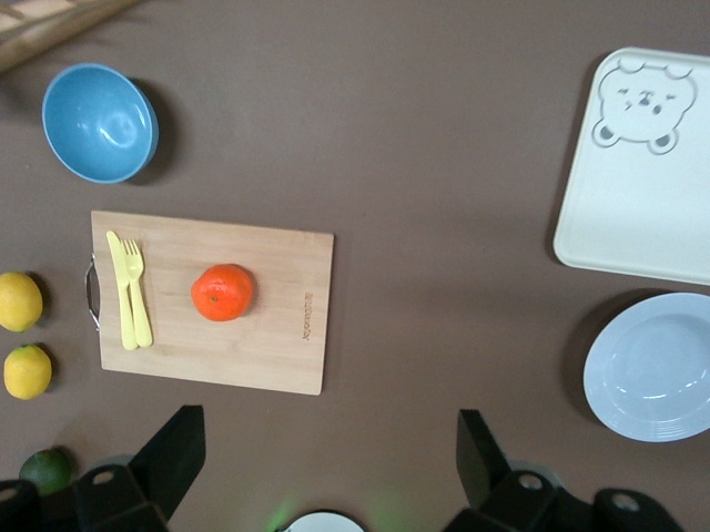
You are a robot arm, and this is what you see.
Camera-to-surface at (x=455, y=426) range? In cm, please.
The surface at (x=455, y=426) is at a depth of 65 cm.

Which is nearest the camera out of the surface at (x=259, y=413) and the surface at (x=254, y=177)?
Of the surface at (x=259, y=413) and the surface at (x=254, y=177), the camera is closer to the surface at (x=254, y=177).

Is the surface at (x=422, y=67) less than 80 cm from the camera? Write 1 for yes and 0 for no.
1

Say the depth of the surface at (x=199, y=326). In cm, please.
From where the picture was taken, the surface at (x=199, y=326) is about 61 cm away.

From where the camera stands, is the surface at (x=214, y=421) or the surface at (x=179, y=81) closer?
The nearer to the camera, of the surface at (x=214, y=421) and the surface at (x=179, y=81), is the surface at (x=179, y=81).

